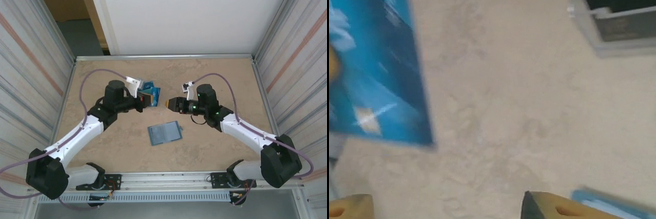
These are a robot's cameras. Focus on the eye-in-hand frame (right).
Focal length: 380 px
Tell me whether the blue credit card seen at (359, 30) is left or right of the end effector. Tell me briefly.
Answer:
Going by the photo, left.
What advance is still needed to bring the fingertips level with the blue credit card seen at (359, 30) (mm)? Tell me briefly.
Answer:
Roughly 48 mm.
